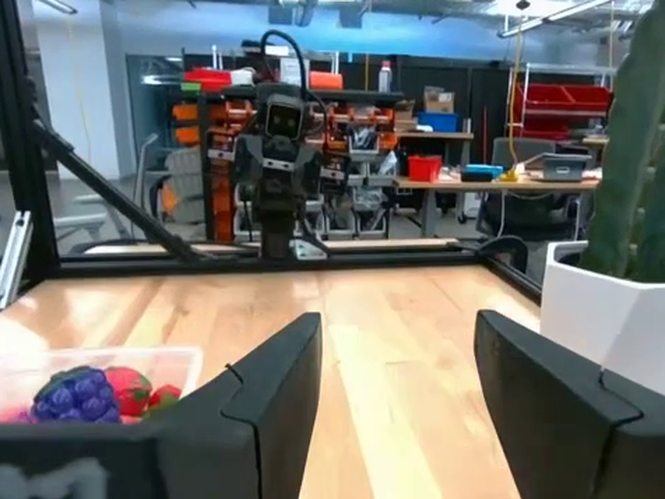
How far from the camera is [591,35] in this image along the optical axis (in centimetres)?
502.9

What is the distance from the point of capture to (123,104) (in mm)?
4954

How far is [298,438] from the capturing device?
0.265 ft

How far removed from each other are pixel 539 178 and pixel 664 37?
8.278ft

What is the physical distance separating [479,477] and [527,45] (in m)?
5.679

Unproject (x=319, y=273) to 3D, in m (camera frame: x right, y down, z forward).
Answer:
(-0.021, 0.040, 0.754)

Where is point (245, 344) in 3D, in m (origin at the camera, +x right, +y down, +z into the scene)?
(-0.098, 0.107, 0.513)

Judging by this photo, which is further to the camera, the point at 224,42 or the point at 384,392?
the point at 224,42

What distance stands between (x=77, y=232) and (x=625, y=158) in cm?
226.1

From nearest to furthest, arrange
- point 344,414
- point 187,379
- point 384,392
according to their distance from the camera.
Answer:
point 187,379, point 344,414, point 384,392

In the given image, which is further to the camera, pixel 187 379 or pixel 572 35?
pixel 572 35

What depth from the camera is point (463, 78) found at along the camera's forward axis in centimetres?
465.8

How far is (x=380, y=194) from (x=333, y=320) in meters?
1.877

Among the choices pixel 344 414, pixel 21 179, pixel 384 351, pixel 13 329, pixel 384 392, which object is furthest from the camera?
pixel 21 179

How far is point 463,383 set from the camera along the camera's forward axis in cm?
43.6

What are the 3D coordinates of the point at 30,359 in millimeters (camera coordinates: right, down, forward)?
(-250, 92, 382)

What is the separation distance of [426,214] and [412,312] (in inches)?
90.85

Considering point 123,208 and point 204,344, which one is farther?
point 123,208

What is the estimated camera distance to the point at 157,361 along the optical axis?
0.395 meters

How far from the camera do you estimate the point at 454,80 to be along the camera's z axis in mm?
4658

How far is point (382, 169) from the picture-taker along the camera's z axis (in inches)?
93.06

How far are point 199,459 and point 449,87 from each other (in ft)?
16.640

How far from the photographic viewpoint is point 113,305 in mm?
615
